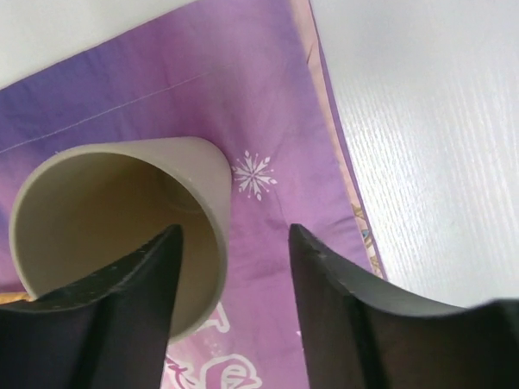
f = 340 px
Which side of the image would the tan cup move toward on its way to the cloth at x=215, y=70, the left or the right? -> Right
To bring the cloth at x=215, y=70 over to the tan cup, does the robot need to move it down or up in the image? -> Down
